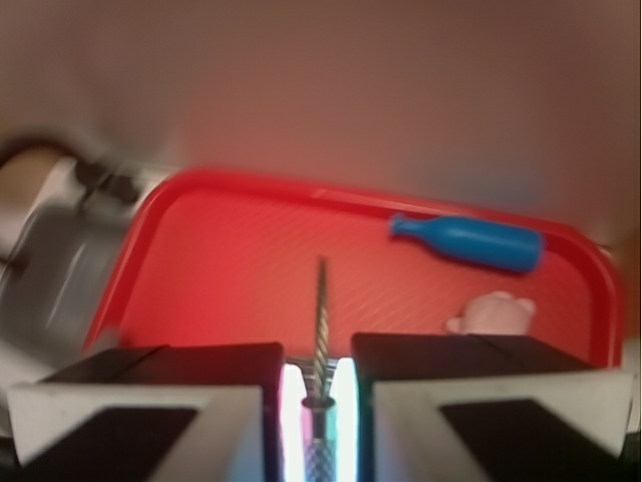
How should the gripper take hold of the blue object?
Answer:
It should close its jaws across the narrow width of the object's body and lift it gently.
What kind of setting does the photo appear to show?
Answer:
The scene appears to be a countertop with a sink at its left side.
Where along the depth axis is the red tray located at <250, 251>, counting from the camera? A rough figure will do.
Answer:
Approximately 0.29 m.
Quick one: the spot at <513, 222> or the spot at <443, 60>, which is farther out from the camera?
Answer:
The spot at <513, 222> is the farther one.
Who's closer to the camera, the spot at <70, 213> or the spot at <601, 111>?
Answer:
The spot at <601, 111>, by the look of it.
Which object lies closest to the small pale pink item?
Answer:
The blue bottle-shaped object.
